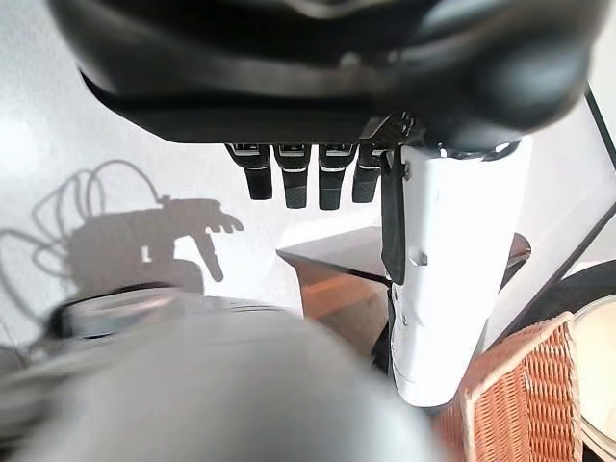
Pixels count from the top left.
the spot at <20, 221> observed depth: 477 millimetres
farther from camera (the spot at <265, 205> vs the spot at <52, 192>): The spot at <265, 205>
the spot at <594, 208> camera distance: 1310 millimetres
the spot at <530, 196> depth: 1123 millimetres
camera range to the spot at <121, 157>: 551 millimetres
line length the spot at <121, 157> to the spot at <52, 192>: 117 millimetres
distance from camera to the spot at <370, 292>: 745 millimetres
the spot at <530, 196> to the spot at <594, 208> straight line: 445 millimetres
